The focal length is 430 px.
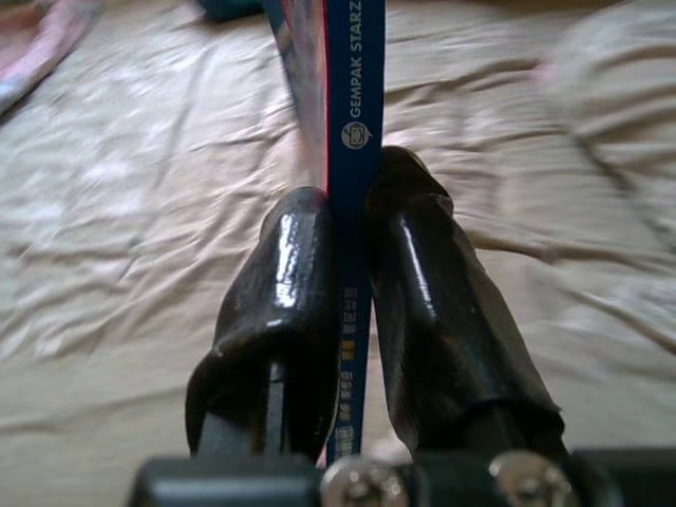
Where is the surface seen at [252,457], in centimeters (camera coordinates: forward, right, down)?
(5.4, -1.1, 2.7)

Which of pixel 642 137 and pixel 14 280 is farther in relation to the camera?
pixel 14 280

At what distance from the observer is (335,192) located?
0.079 m

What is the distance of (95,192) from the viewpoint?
598mm

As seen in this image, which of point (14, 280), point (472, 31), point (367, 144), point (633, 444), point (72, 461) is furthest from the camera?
point (472, 31)

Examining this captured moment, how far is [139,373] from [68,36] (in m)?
0.969

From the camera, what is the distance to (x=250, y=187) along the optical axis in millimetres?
550

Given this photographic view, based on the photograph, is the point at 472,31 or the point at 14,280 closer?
the point at 14,280

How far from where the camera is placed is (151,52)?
0.917 metres

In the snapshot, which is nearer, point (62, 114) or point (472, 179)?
point (472, 179)

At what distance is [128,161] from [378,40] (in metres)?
0.670

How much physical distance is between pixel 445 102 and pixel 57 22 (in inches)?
36.70

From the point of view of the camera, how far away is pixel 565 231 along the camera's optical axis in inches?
16.43

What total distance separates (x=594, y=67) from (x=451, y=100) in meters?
0.196

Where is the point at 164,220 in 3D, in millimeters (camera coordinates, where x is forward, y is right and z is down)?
(531, -217, -38)

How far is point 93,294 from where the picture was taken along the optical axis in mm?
460

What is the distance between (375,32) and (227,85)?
2.540ft

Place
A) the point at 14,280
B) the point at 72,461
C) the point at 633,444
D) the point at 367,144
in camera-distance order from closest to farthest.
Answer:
the point at 367,144
the point at 633,444
the point at 72,461
the point at 14,280

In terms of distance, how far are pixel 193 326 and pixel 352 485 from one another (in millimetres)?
389

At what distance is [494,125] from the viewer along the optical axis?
56.3 centimetres

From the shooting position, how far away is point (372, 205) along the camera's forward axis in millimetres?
74

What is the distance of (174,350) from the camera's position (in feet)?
1.298

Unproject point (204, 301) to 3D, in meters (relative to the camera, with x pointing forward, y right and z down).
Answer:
(0.430, -0.134, 0.052)
